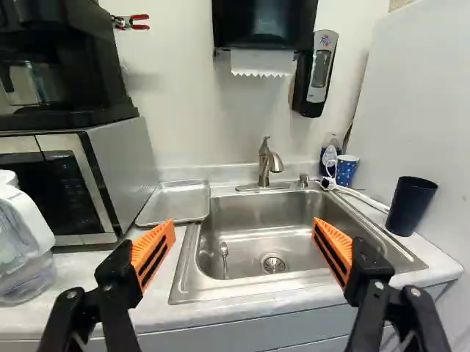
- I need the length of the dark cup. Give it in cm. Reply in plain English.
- The longest measurement of the dark cup is around 18.0 cm.
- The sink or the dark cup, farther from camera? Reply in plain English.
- Measured from the camera, the farther of the sink and the dark cup is the sink.
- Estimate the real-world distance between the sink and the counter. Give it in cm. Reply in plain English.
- The counter lies at a distance from the sink of about 60.2 cm.
